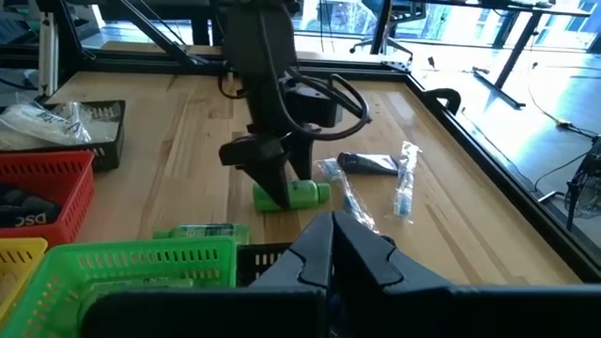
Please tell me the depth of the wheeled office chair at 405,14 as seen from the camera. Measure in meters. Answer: Approx. 2.909 m
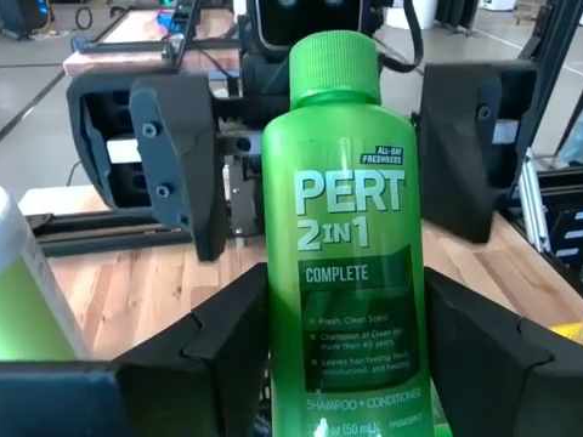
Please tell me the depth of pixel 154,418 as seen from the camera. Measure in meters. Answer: Approx. 0.040 m
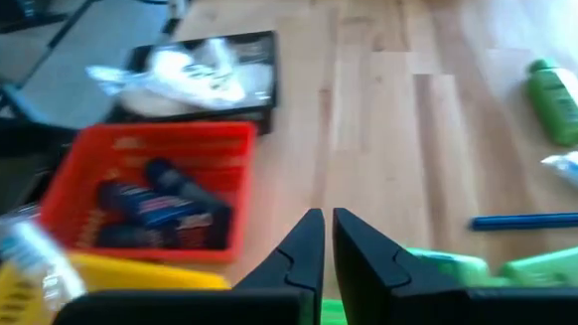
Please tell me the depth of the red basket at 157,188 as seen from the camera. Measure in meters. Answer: Approx. 0.272 m
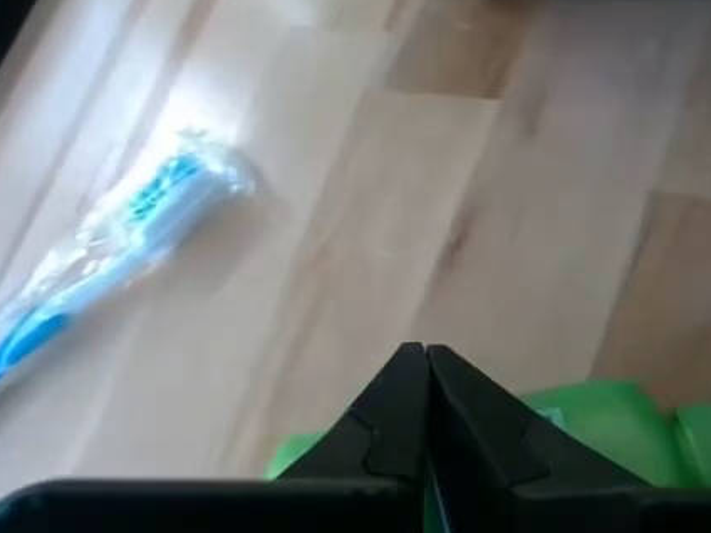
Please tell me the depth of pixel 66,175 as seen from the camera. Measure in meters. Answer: Approx. 0.236 m
